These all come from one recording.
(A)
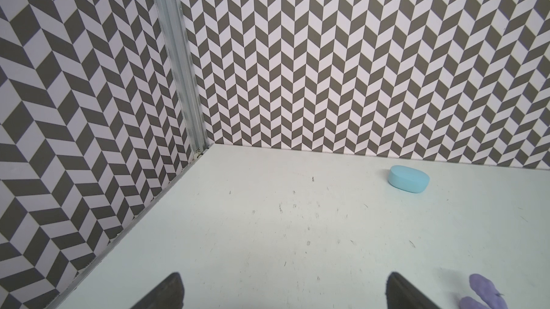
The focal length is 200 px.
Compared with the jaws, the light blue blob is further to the right in the image.
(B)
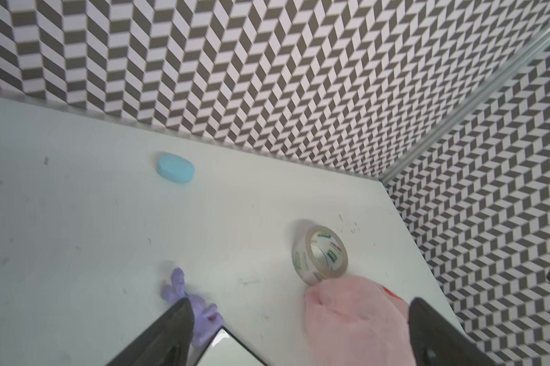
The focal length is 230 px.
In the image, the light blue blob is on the left.
